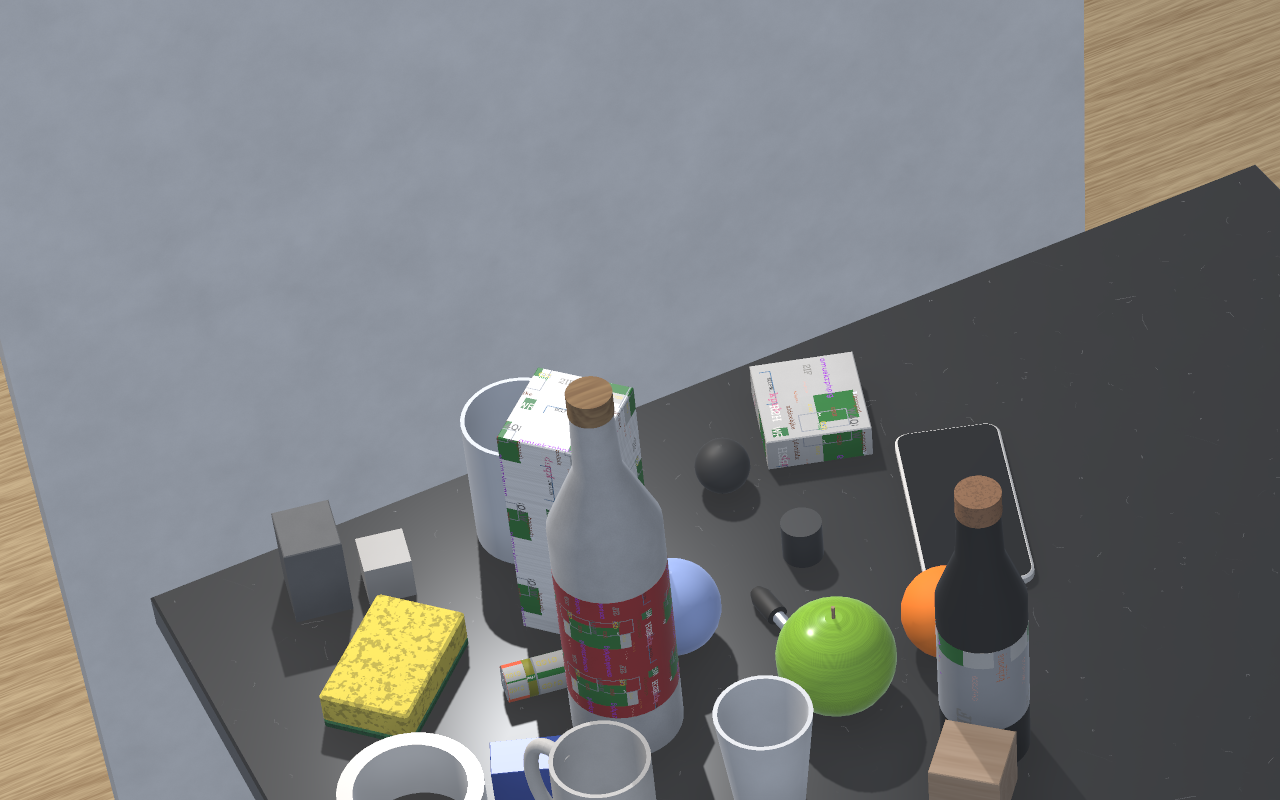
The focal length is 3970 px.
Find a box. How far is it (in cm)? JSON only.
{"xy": [811, 410], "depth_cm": 285.1}
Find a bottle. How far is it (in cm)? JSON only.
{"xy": [612, 580], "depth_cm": 254.3}
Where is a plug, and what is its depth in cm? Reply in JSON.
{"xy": [769, 606], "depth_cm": 273.1}
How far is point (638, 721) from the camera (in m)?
2.636
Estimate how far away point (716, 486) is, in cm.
281.5
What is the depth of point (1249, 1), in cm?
429.2
